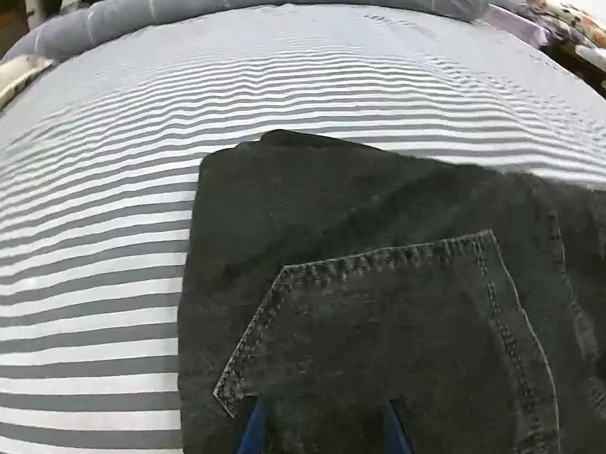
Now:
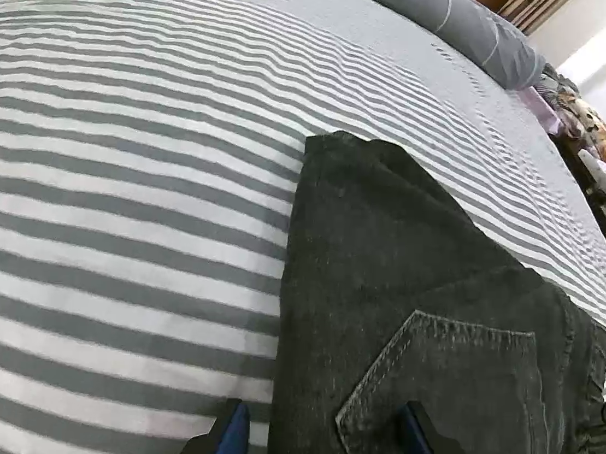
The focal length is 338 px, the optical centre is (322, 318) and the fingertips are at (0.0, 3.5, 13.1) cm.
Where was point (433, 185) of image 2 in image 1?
[324, 140]
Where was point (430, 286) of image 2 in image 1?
[315, 234]
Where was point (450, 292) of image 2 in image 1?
[341, 229]
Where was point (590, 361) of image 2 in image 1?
[600, 235]
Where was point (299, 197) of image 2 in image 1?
[193, 218]
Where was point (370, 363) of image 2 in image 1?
[240, 334]
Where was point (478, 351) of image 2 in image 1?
[390, 277]
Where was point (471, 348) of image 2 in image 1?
[375, 278]
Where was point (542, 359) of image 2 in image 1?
[512, 258]
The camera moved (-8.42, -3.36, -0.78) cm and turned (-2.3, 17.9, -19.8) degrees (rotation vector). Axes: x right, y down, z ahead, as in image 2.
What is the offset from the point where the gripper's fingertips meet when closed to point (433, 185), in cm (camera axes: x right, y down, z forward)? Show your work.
In image 1: (324, 140)
Lens distortion: noticeable, but triangulation still works here
With the camera's turn undone = (324, 140) rotated by (2.3, -17.9, 19.8) degrees = (283, 112)
Parallax in x = 283 - 433 = -150 px
Pixels from centre = 283 - 322 = -39 px
Depth = (focal length * move right - pixels from centre * move ahead) / parallax = (338 * (-8.42) - (-39) * (-0.78)) / (-150) = (-2845.96 - 30.42) / (-150) = -2876.38 / (-150) = 19.2 cm
Right of the camera ≈ 7.0 cm
Down from the camera ≈ -8.3 cm
From the fingertips = (right, down, depth) - fingertips = (7.0, -8.3, 19.2) - (0.0, 3.5, 13.1) = (7.0, -11.8, 6.1) cm
If I closed now, would that point be between the fingertips? no
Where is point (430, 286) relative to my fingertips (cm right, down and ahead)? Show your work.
In image 1: (315, 234)
Lens distortion: small
With the camera's turn undone = (315, 234) rotated by (2.3, -17.9, 19.8) degrees = (241, 200)
Parallax in x = 241 - 430 = -189 px
Pixels from centre = 241 - 322 = -81 px
Depth = (focal length * move right - pixels from centre * move ahead) / parallax = (338 * (-8.42) - (-81) * (-0.78)) / (-189) = (-2845.96 - 63.18) / (-189) = -2909.14 / (-189) = 15.4 cm
Right of the camera ≈ 5.2 cm
Down from the camera ≈ -1.5 cm
From the fingertips = (right, down, depth) - fingertips = (5.2, -1.5, 15.4) - (0.0, 3.5, 13.1) = (5.2, -5.0, 2.3) cm
If I closed now, would that point be between the fingertips? no
